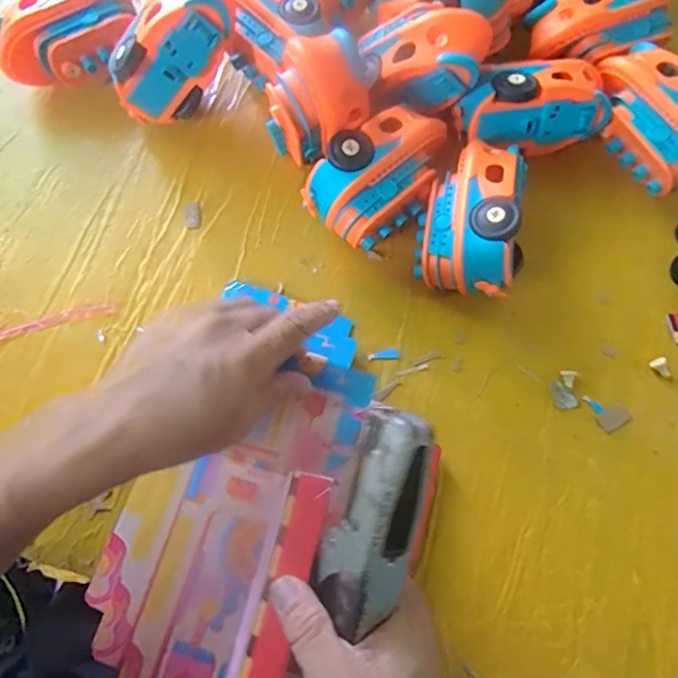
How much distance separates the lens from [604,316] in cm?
45.3

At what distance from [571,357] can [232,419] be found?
0.965 ft

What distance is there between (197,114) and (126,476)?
379mm

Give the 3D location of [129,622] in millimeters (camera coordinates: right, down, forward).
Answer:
(-145, 196, 359)

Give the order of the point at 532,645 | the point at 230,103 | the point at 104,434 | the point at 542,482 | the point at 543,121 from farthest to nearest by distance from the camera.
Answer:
the point at 230,103 > the point at 543,121 > the point at 542,482 > the point at 532,645 > the point at 104,434

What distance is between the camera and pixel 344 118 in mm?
415

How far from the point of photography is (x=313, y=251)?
0.471m

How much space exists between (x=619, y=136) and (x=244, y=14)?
361 millimetres

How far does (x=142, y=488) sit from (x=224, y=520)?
77mm

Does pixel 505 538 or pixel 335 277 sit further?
pixel 335 277

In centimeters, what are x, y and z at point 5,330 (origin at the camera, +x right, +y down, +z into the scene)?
(-28.7, -0.8, 44.6)

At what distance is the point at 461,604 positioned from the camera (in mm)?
379

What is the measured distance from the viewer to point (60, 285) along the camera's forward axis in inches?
17.98

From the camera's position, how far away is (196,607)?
35.6 cm

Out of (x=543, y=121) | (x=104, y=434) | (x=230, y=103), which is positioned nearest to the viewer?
(x=104, y=434)

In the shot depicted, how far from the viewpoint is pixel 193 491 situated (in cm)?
37.6

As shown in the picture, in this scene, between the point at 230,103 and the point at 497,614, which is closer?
the point at 497,614

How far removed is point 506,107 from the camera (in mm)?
447

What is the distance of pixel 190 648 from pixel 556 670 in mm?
253

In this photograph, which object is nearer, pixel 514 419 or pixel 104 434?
pixel 104 434

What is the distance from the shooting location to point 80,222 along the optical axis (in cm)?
48.3

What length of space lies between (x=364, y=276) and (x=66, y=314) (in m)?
0.262

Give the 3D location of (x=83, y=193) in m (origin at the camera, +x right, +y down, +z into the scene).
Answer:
(-0.244, -0.139, 0.496)
